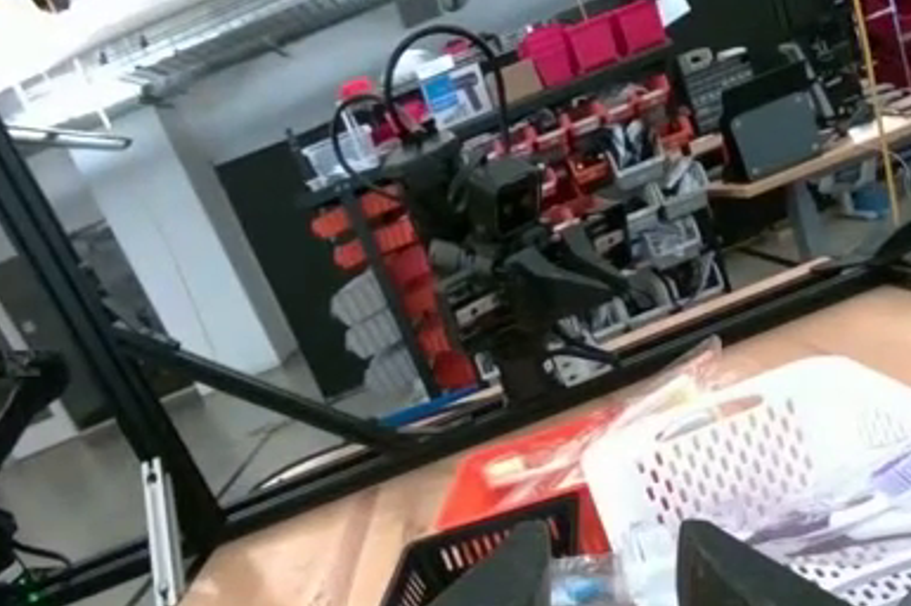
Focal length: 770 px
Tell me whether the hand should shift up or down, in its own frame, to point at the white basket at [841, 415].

down

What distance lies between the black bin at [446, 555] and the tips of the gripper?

about 36.4 centimeters

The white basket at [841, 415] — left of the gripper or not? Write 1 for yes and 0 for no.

0

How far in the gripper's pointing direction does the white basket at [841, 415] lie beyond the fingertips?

about 28.5 centimeters

